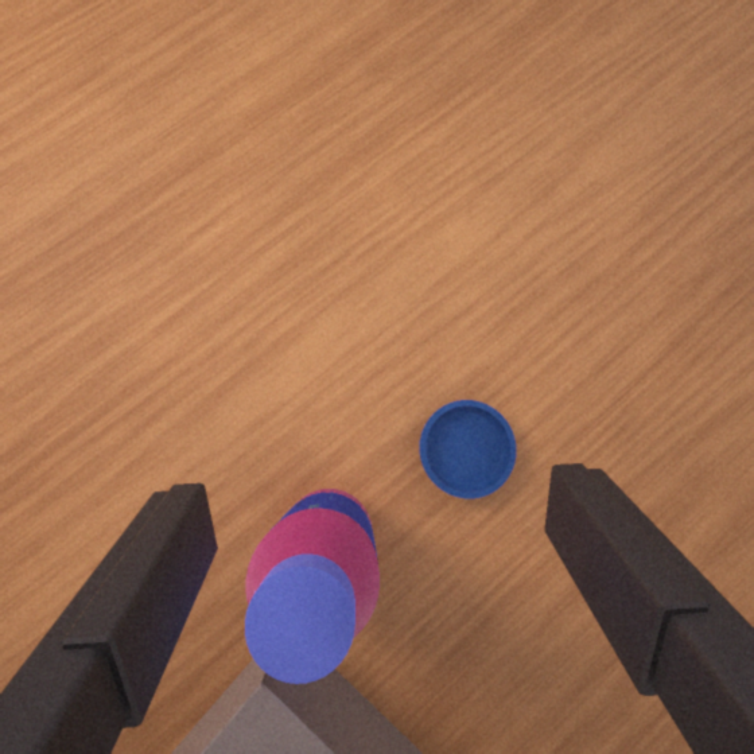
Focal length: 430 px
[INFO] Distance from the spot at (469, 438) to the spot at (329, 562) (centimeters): 12.7
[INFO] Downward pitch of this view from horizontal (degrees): 82
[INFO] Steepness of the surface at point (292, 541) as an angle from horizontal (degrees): 65
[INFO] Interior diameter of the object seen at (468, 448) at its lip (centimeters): 4.5
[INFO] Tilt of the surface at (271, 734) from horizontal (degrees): 0
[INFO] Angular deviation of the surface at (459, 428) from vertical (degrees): 90
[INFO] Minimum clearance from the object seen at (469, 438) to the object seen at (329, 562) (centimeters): 3.7
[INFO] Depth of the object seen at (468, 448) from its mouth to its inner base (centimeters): 0.8
